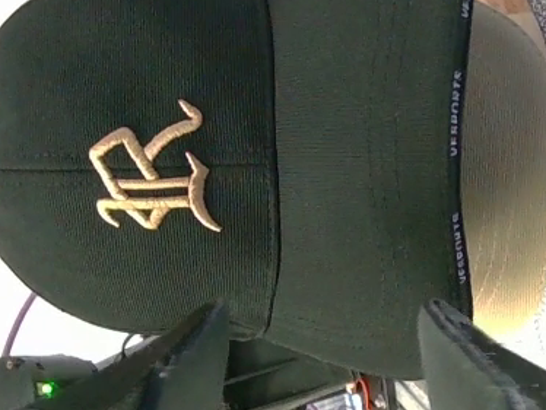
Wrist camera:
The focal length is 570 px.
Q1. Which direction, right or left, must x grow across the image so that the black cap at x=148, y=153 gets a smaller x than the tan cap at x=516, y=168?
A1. right

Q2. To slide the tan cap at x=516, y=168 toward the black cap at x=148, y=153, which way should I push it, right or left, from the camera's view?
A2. left

